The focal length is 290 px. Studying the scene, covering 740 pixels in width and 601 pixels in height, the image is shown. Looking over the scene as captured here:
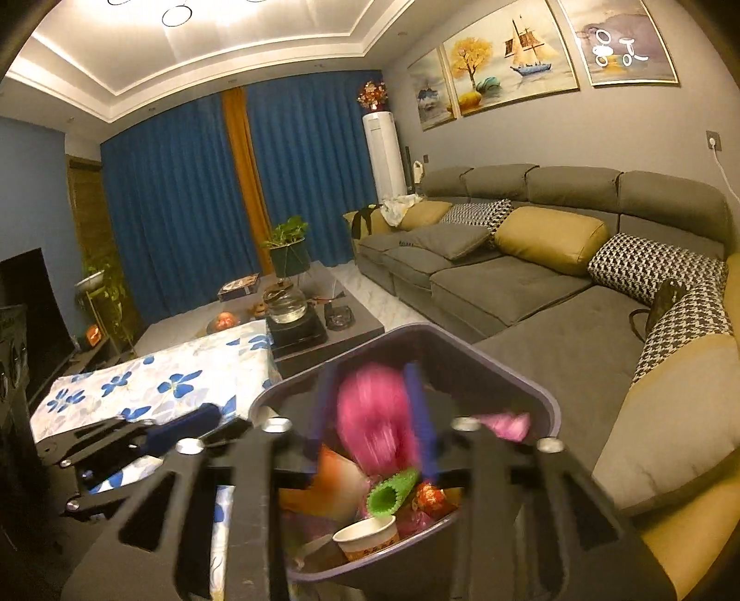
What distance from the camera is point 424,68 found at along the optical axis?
2.130 meters

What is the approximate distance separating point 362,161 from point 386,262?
1.854 metres

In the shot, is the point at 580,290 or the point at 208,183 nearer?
the point at 580,290

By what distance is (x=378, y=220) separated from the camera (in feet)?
8.798

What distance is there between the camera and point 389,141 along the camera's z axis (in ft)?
9.375

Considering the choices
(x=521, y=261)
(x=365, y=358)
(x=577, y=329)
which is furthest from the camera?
(x=521, y=261)

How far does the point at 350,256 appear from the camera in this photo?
3527mm

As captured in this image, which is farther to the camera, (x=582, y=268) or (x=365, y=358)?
(x=582, y=268)

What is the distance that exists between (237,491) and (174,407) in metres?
0.422

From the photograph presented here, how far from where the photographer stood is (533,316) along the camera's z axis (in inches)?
34.57

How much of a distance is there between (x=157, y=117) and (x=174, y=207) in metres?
1.230

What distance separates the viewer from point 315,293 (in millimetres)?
1419

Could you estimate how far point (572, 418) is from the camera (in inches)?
17.75

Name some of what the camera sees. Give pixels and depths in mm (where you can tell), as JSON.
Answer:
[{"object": "dark coffee table", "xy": [352, 333], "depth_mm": 989}, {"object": "bin", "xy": [529, 387], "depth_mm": 190}, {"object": "green wrapper", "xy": [393, 490]}, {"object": "pink bag", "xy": [375, 416]}, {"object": "glass kettle", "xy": [287, 305]}]

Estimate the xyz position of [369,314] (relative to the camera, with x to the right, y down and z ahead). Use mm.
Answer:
(7, 44, 1102)

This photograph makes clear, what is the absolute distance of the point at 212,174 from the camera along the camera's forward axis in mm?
2664

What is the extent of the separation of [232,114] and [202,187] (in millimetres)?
929

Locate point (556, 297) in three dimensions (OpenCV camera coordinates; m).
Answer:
(0.758, -0.021, 0.972)
